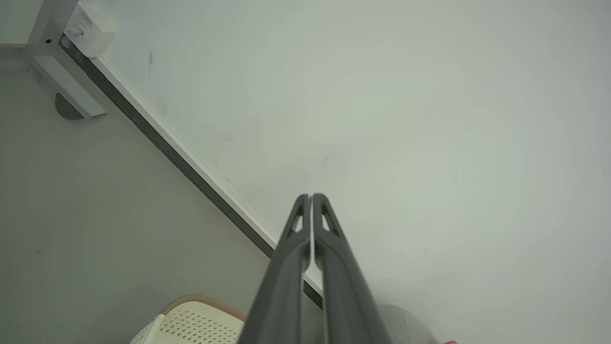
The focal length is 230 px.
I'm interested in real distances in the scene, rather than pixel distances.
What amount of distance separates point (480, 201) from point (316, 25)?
0.598 meters

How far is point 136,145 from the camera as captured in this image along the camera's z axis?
2.020ft

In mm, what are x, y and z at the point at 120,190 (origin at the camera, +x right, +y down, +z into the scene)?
(-428, 20, 523)

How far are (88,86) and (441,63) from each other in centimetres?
85.7

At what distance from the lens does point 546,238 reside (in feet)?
2.035

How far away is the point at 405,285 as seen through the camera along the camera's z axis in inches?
30.38

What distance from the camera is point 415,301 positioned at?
0.799 metres

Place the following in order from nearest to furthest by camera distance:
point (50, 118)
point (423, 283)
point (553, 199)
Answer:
point (50, 118) → point (553, 199) → point (423, 283)

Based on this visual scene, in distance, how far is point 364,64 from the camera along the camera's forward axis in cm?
50.4

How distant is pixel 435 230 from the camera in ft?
2.169

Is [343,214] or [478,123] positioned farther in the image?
[343,214]

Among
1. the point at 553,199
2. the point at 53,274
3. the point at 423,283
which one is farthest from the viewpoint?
the point at 423,283

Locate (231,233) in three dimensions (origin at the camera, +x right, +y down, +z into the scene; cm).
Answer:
(-23.1, 16.1, 72.7)

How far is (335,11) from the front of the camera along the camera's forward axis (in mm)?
468

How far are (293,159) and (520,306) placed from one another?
0.908 metres

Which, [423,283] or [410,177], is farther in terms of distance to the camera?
[423,283]

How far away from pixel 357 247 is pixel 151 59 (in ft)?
2.524

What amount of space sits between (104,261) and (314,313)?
0.669 metres

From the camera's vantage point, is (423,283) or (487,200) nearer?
(487,200)

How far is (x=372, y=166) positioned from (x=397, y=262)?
1.137 feet

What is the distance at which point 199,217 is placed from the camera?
66.3 centimetres

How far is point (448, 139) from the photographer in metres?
0.549

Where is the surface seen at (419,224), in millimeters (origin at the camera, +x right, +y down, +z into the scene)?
(330, 122, 662)
